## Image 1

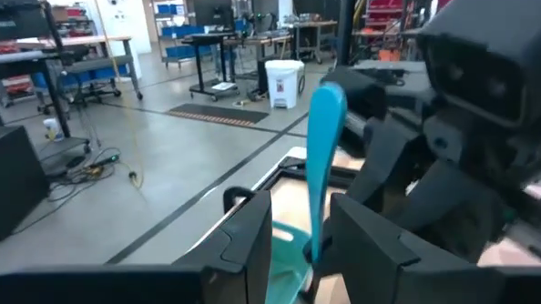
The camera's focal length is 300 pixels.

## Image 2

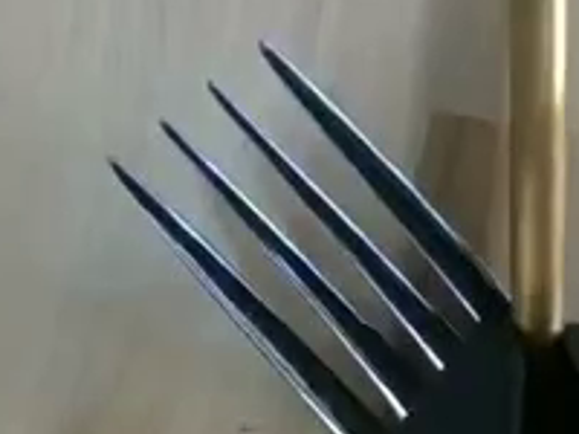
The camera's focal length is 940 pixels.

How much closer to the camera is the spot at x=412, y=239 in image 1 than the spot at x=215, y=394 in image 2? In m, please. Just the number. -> 0.04
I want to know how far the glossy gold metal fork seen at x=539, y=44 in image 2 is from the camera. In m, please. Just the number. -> 0.10
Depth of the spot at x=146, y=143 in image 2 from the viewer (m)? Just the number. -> 0.11
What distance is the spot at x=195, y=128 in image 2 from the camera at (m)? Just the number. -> 0.11
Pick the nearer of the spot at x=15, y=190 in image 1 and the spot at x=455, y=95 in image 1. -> spot at x=455, y=95 in image 1
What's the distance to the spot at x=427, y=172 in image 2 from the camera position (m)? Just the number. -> 0.10
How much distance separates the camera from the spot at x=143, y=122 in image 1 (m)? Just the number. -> 4.11
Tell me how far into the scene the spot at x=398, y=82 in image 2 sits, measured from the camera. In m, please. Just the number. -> 0.10
